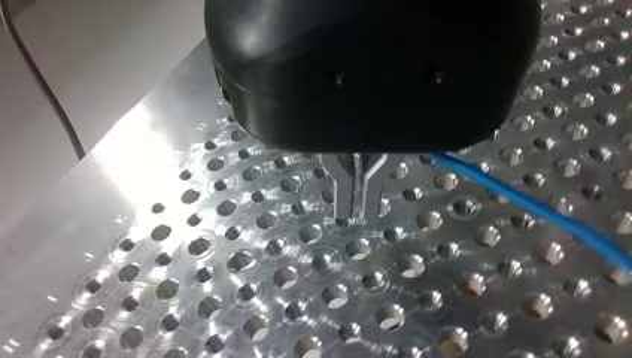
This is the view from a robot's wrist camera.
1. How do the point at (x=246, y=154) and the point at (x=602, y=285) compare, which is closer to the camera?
the point at (x=602, y=285)
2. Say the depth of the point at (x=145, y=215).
19.8 cm
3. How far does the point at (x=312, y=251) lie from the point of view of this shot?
17.0 cm
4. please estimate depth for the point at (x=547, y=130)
18.6 cm
